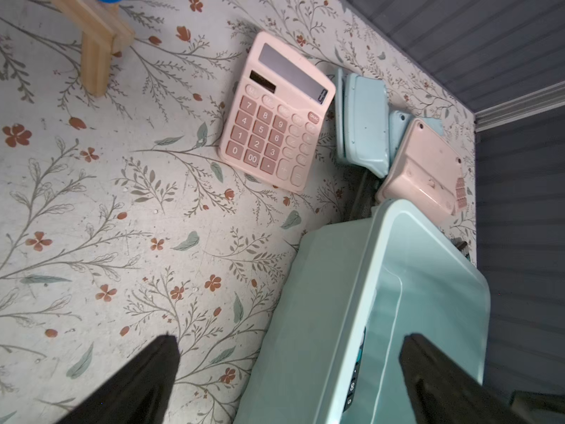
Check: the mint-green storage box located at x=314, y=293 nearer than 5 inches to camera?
no
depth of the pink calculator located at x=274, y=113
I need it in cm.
28.7 centimetres
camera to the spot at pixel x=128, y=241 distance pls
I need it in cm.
22.2 centimetres
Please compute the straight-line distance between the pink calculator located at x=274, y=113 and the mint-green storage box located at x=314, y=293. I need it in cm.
19.8 centimetres
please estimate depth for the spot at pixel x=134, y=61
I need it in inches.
9.2 inches
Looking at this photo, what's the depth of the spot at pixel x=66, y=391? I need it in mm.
194 millimetres
